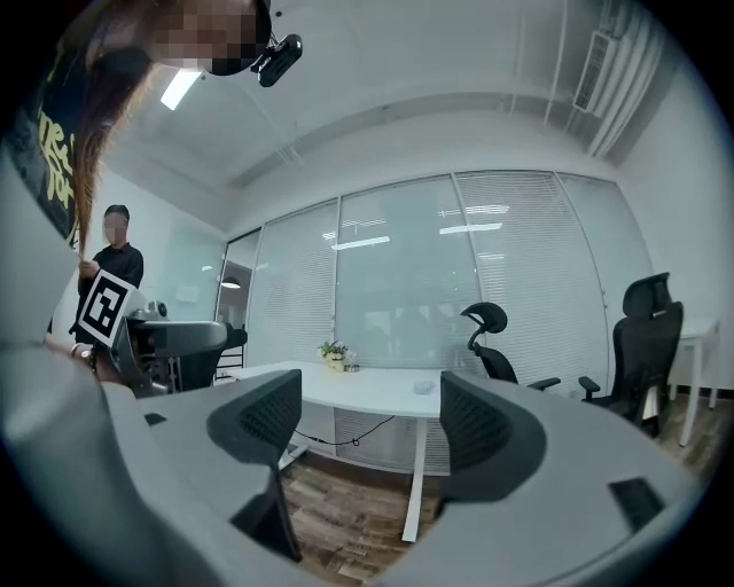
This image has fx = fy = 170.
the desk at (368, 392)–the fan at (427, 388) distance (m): 0.247
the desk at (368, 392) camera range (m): 0.677
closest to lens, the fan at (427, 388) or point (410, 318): fan at (427, 388)
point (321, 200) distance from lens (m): 1.675
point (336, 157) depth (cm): 180.2
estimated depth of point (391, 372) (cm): 102.4
